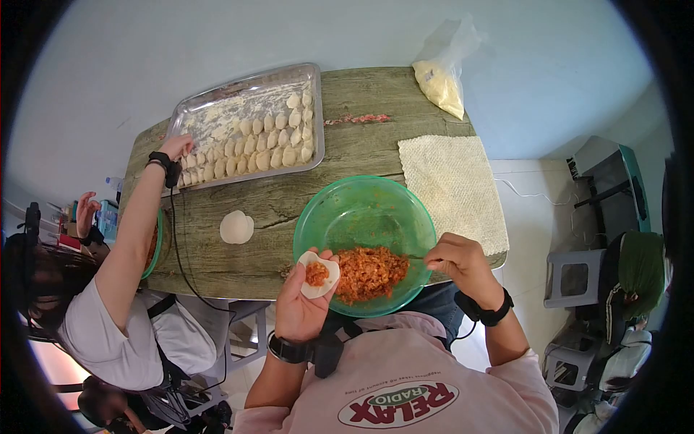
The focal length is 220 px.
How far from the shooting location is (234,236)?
448mm

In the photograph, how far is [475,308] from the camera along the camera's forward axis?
271 mm

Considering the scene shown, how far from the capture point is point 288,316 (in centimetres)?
26.4

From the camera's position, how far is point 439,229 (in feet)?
1.37

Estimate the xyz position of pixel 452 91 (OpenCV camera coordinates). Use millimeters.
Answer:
(286, -302, 467)

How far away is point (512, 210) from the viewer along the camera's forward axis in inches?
57.00

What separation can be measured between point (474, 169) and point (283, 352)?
1.711ft

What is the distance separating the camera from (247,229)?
1.480 feet

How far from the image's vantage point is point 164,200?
48.6cm

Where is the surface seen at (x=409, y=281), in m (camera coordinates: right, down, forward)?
(0.116, 0.127, 0.358)

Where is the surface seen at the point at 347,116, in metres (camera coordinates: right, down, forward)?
(0.012, -0.224, 0.509)

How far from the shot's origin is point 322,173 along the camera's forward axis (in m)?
0.47

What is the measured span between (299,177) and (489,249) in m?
0.45

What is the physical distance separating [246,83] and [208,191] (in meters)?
0.33

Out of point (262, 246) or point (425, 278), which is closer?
point (425, 278)

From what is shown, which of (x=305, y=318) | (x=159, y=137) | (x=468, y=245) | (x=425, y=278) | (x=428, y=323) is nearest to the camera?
(x=468, y=245)

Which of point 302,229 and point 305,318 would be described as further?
point 302,229

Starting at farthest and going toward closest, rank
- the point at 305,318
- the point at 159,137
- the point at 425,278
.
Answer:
the point at 159,137 > the point at 425,278 > the point at 305,318

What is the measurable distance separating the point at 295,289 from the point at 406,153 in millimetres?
357

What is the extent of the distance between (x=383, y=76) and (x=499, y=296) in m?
0.59

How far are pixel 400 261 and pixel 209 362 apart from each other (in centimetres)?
64.4

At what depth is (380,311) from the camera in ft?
1.06

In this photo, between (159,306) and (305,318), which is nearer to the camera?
(305,318)
